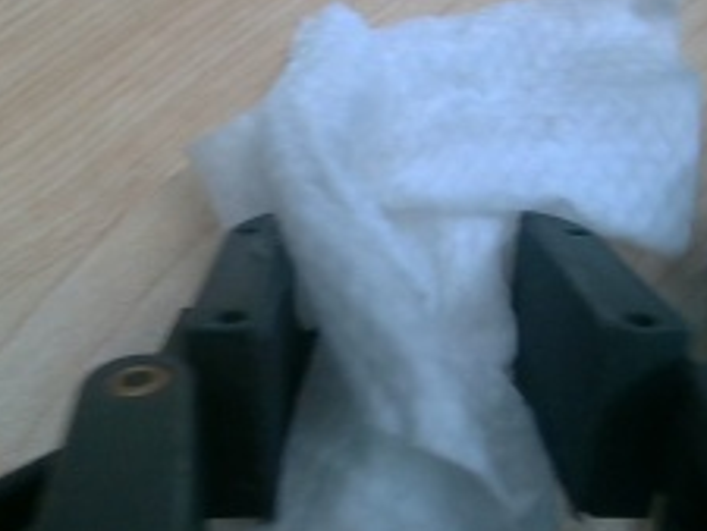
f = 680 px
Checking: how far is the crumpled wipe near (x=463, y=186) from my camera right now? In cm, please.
10 cm
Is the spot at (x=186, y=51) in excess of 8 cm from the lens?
yes
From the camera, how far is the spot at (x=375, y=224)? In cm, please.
9 cm
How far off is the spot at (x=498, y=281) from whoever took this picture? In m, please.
0.10 m
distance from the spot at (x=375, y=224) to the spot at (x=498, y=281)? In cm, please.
2 cm
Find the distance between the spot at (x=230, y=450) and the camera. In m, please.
0.08 m
